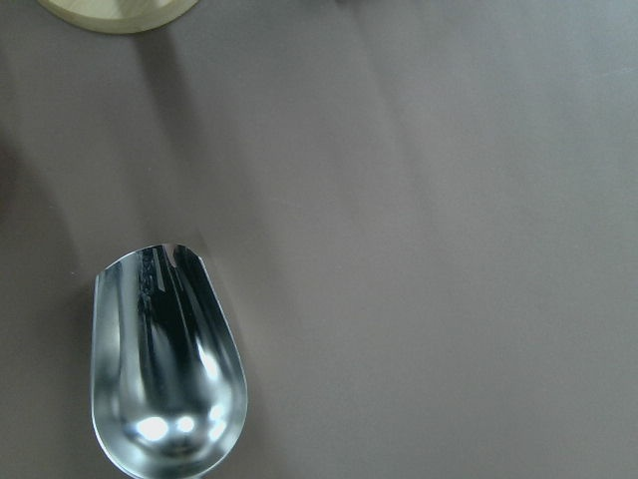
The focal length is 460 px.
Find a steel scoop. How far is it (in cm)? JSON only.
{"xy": [169, 396], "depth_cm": 30.1}
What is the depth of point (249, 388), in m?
0.332
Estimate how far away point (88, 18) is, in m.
0.304
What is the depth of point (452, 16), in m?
0.328
